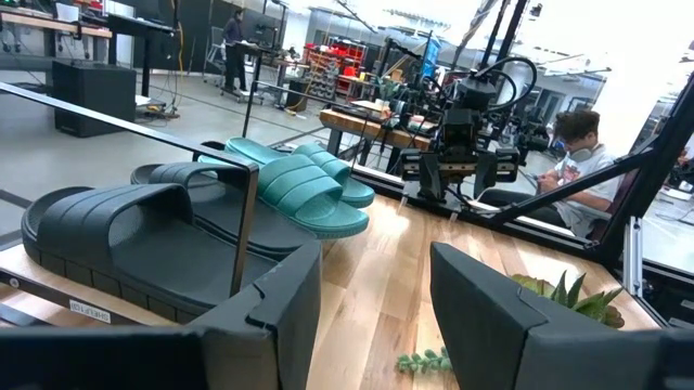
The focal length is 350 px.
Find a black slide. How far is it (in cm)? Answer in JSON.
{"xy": [148, 250], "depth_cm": 27.9}
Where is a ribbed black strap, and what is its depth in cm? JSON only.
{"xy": [177, 172], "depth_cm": 35.0}
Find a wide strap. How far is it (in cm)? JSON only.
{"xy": [293, 180], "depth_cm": 43.4}
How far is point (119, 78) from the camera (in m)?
3.140
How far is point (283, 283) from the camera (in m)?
0.076
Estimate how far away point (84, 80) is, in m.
2.825
